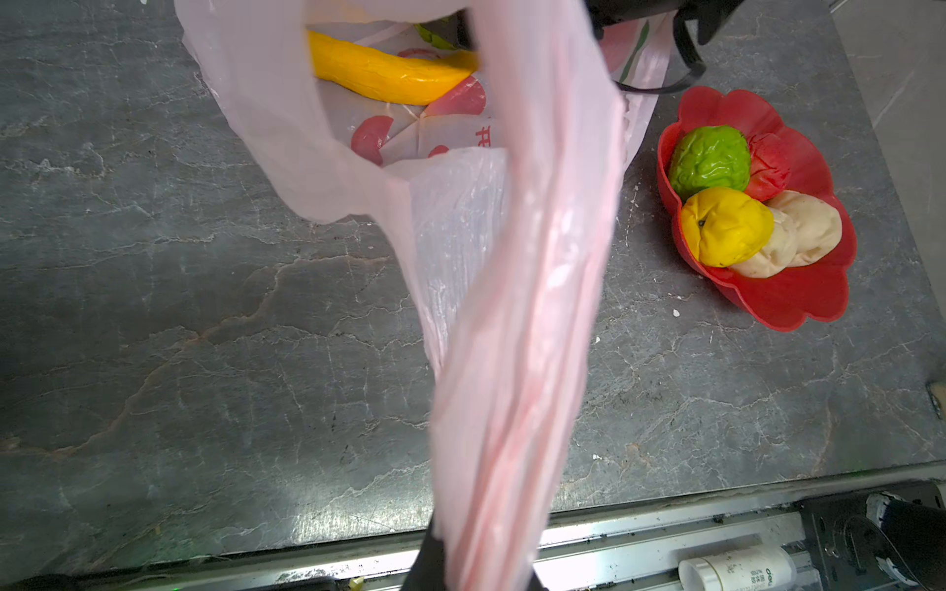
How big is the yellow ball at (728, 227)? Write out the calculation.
True size: about 6.4 cm
Edges: (717, 187), (739, 262)
Size in the image = sqrt((739 - 717)^2 + (262 - 187)^2) = 78 px
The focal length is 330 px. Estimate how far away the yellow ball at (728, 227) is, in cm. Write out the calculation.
Distance from the camera = focal length * true size / size in the image = 330 * 6.4 / 78 = 27.1 cm
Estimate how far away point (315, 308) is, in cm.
24.6
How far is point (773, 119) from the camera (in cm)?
38.0
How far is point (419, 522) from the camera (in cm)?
23.0
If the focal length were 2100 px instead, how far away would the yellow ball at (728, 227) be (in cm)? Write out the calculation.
Distance from the camera = focal length * true size / size in the image = 2100 * 6.4 / 78 = 172.3 cm
